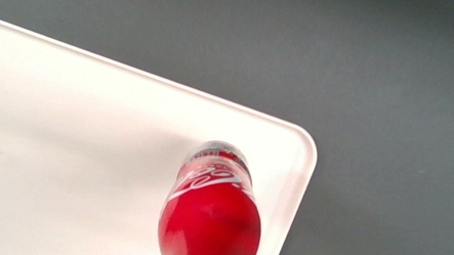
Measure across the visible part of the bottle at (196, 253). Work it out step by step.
Real size ≈ 3.9 cm
Edge pixels: (162, 253), (255, 253)
Size in the image = 255 - 162 = 93 px
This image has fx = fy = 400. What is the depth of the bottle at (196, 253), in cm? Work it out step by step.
Depth = focal length · real size / size in the image = 400 · 3.9 / 93 = 16.8 cm
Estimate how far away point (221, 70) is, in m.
0.376
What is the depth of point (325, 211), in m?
0.408
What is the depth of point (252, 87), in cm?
38.0
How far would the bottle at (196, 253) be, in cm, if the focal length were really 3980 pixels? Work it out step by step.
Depth = focal length · real size / size in the image = 3980 · 3.9 / 93 = 166.9 cm
